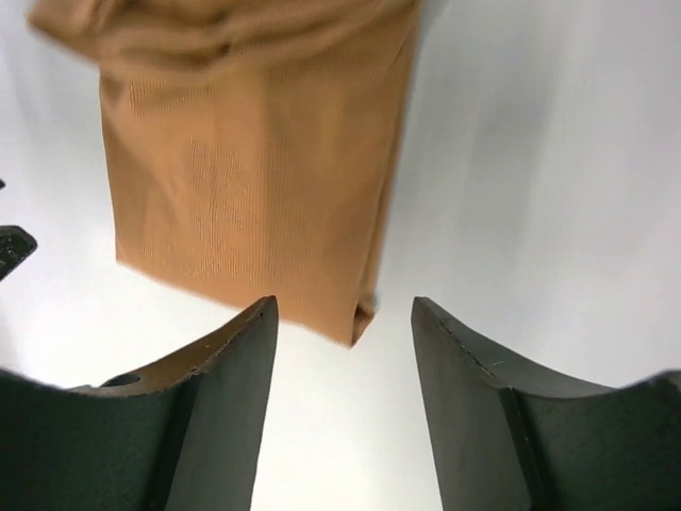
Q1. What is the distance between the camera and pixel (371, 247) in cm?
A1. 19.6 cm.

Q2. How far is pixel (372, 157) located from pixel (371, 247) in cm?
A2. 4.3 cm.

Q3. Is pixel (118, 157) nearer to the camera than pixel (5, 165), or the other way round?
A3. Pixel (118, 157).

